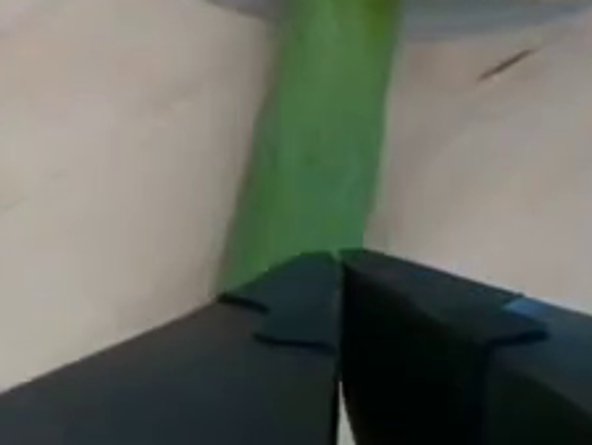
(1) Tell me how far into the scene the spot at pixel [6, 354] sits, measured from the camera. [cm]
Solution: About 25.9 cm.
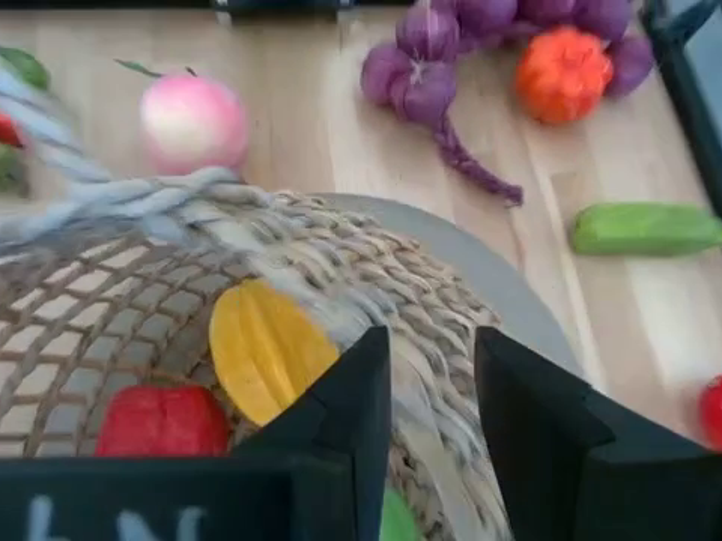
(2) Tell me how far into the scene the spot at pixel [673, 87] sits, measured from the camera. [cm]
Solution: About 45.5 cm.
